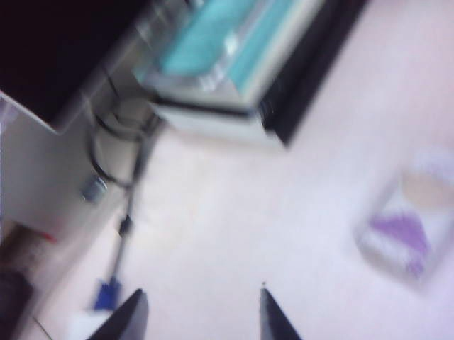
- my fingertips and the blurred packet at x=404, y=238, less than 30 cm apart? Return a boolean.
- True
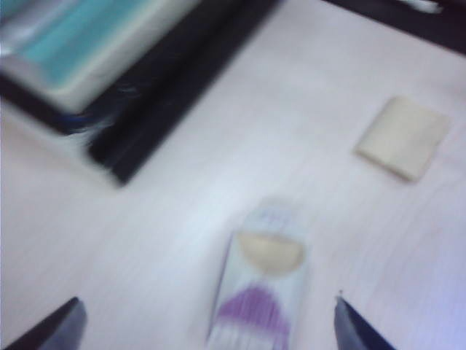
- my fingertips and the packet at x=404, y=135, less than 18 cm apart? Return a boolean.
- False
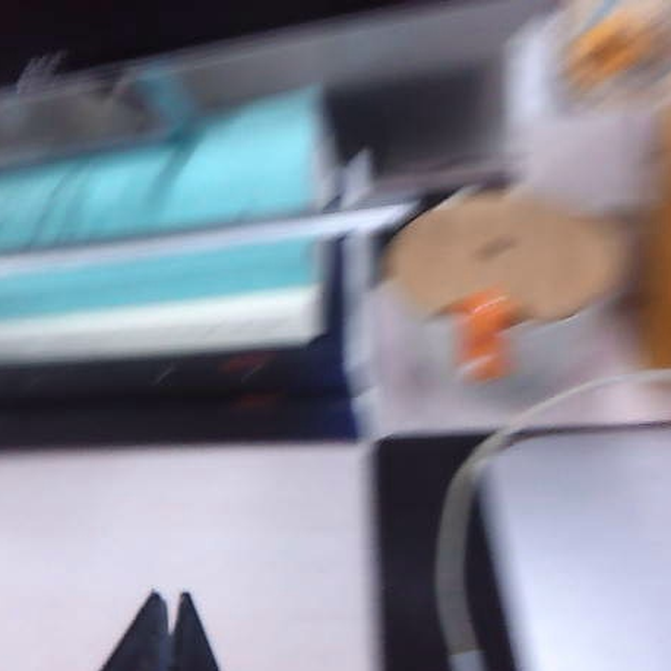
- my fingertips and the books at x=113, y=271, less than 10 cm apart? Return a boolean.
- False
